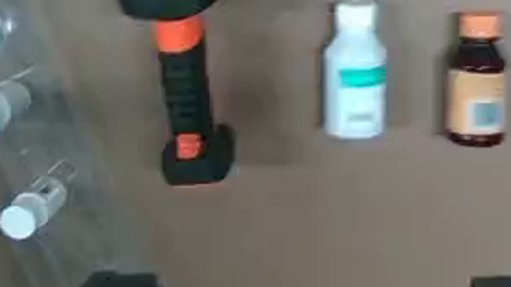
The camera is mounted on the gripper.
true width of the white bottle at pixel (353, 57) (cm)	4.4
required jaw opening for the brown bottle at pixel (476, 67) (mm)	42
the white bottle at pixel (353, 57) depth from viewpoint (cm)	52.3
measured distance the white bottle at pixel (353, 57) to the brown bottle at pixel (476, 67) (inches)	3.6
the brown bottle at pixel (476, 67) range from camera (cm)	52.7
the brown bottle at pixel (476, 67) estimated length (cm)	9.9
